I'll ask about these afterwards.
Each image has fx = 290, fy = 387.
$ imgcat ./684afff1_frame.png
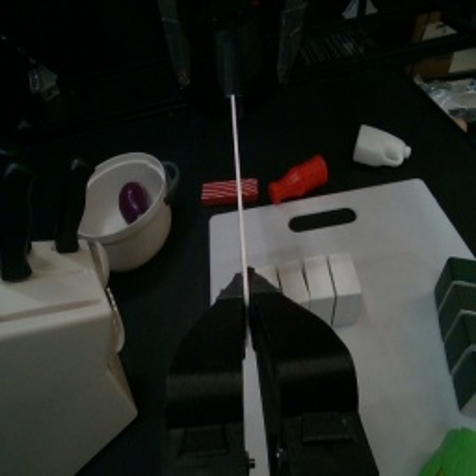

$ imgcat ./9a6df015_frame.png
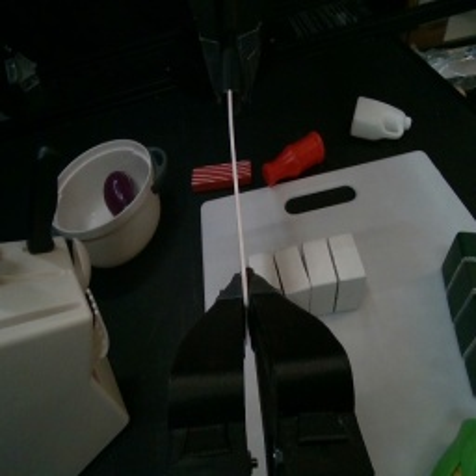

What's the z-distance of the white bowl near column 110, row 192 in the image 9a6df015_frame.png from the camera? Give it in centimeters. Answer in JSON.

{"result_cm": 36.4}

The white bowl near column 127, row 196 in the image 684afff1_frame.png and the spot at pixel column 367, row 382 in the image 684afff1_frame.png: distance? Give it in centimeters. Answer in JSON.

{"result_cm": 32.4}

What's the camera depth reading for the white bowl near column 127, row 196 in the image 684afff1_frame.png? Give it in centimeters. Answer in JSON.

{"result_cm": 38.4}

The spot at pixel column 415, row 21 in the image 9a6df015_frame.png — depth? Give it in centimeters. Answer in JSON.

{"result_cm": 58.7}

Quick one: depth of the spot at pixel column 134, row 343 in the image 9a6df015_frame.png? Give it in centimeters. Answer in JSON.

{"result_cm": 31.2}

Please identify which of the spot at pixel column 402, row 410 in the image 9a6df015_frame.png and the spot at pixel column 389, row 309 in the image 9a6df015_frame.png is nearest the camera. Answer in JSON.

{"result": "spot at pixel column 402, row 410 in the image 9a6df015_frame.png"}

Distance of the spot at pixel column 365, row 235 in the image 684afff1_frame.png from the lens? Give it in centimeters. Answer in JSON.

{"result_cm": 37.1}

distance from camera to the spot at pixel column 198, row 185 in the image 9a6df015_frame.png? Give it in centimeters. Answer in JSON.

{"result_cm": 41.3}

